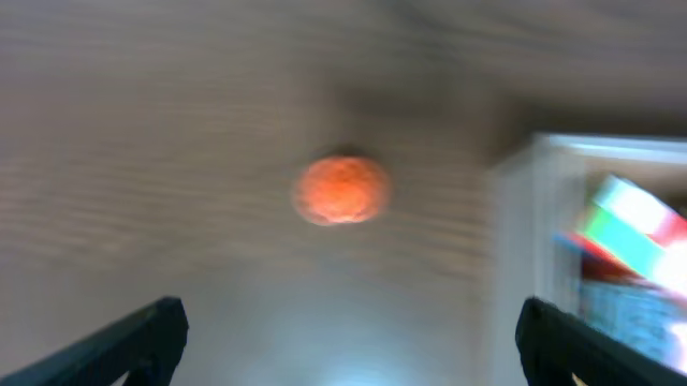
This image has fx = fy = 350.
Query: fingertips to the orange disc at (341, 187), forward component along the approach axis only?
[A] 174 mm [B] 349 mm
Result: [A] 174 mm
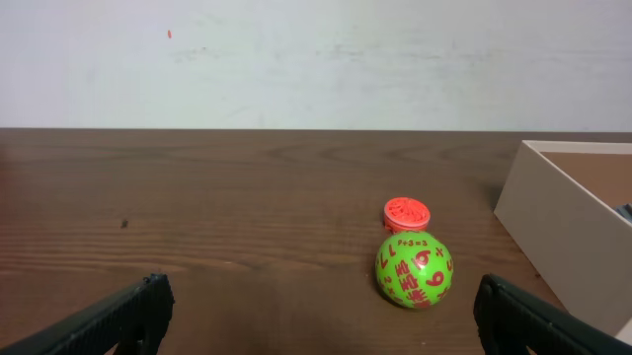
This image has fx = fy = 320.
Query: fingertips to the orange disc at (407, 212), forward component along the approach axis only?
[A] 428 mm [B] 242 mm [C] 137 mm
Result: [B] 242 mm
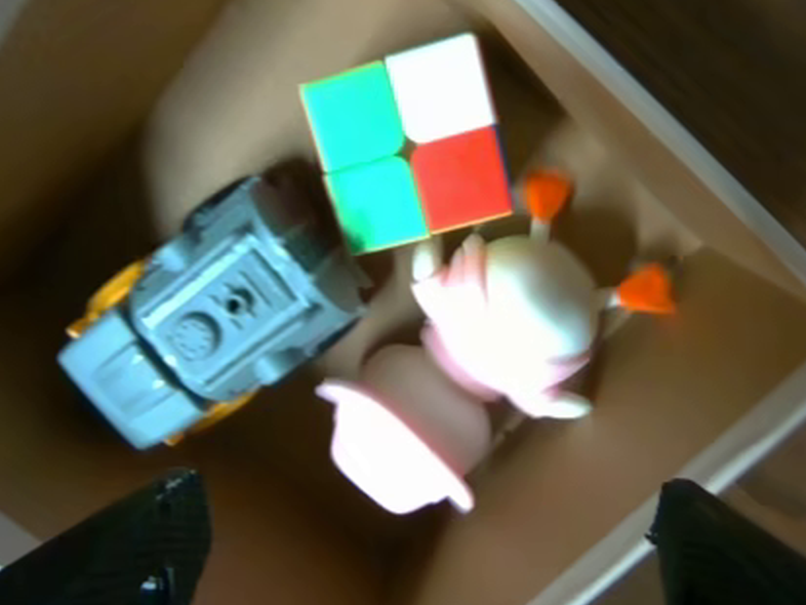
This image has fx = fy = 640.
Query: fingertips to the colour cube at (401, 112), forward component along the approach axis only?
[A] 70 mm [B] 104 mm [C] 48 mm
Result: [B] 104 mm
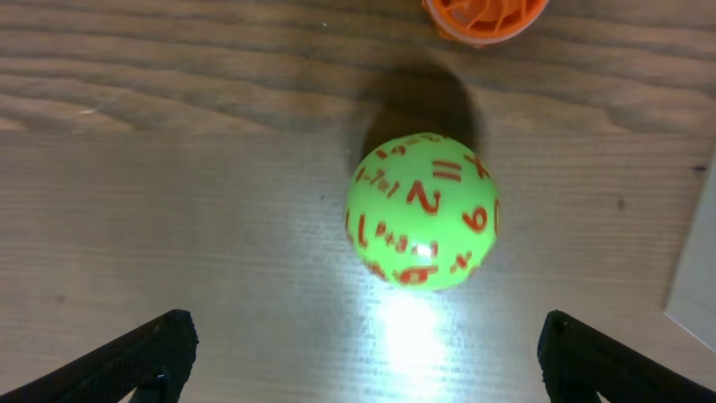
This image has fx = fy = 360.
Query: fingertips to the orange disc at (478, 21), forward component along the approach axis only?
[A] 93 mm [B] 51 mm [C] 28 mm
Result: [A] 93 mm
